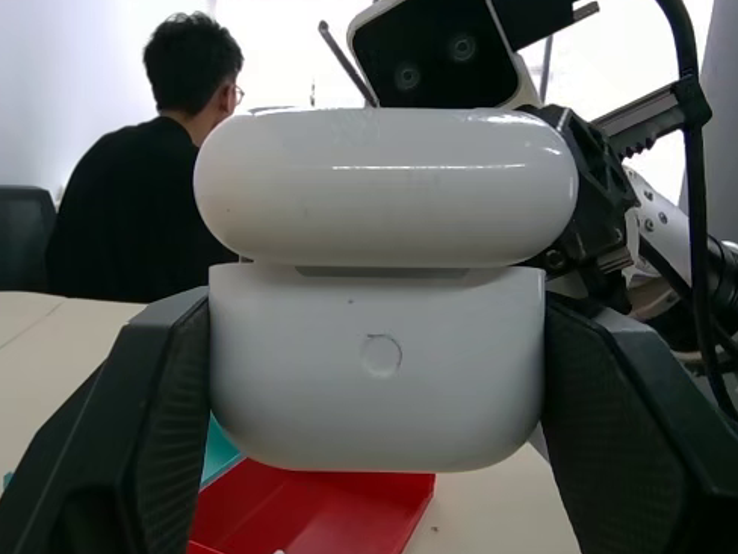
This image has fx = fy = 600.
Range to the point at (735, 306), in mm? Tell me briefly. The z-distance from the camera to the point at (735, 306) is 295 mm.
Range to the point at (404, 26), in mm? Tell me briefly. The z-distance from the camera to the point at (404, 26) is 180 mm.
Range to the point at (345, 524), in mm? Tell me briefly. The z-distance from the camera to the point at (345, 524) is 340 mm.
